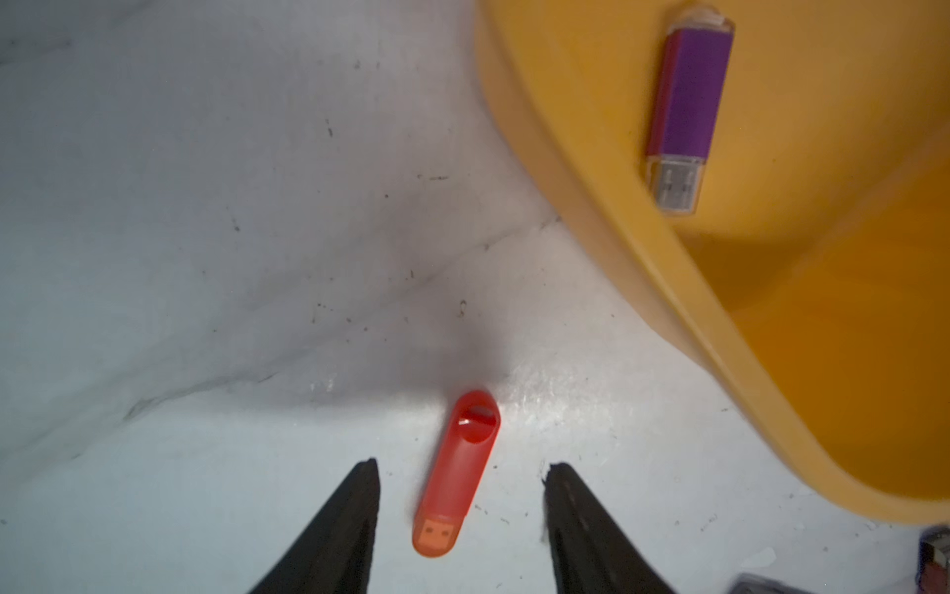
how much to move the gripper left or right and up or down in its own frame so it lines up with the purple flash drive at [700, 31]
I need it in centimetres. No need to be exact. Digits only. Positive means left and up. [-6, 11]
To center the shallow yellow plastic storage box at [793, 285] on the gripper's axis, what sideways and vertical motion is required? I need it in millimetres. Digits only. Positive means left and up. [-112, 38]
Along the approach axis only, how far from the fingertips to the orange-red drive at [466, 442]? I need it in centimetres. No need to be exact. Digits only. 2
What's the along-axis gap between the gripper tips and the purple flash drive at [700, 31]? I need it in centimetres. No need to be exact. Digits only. 5
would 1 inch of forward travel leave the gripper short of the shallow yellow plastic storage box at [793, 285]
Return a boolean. True
